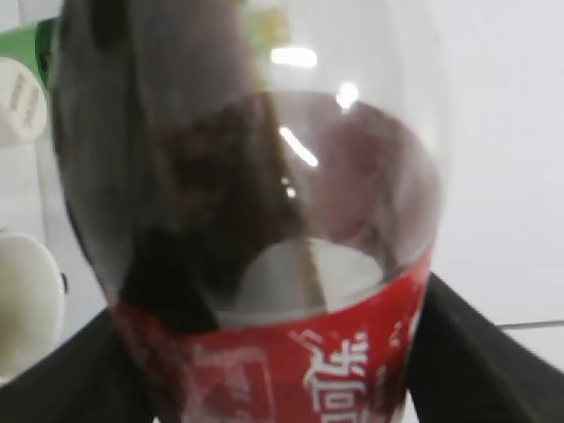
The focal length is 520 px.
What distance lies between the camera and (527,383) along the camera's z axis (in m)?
0.07

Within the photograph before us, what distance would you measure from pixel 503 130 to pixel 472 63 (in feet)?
0.23

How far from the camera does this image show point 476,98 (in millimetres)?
491

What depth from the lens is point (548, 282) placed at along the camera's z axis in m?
0.52

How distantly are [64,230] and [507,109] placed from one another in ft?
1.36

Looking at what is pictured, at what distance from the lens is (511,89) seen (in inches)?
19.38

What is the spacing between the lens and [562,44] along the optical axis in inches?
19.24

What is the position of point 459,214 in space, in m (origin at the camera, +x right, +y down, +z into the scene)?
(0.174, 0.003, 0.507)

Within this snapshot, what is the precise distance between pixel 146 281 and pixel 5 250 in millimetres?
250

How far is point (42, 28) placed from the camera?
282mm

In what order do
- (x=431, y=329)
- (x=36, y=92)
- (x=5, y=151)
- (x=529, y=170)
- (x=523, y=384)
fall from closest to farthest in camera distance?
1. (x=523, y=384)
2. (x=431, y=329)
3. (x=36, y=92)
4. (x=5, y=151)
5. (x=529, y=170)

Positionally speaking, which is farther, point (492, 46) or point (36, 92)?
point (492, 46)

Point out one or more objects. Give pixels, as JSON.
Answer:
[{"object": "bottle", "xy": [271, 238]}]

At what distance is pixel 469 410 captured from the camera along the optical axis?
8.5 centimetres

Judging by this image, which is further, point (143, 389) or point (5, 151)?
point (5, 151)

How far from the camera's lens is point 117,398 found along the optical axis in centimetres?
9.0

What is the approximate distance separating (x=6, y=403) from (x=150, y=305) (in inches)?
0.89

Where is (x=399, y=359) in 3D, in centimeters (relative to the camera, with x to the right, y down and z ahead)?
(2.0, 2.5, 8.7)
